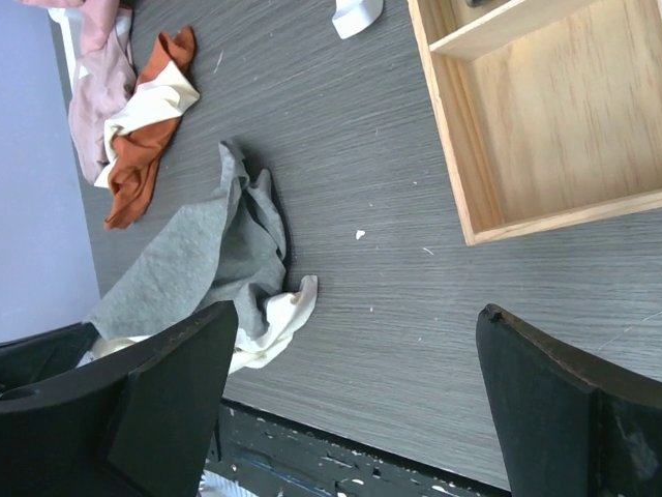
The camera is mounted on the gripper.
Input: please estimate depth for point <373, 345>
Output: About 37.6 cm
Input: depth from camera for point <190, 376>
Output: About 11.1 cm
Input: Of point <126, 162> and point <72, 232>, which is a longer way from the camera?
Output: Point <72, 232>
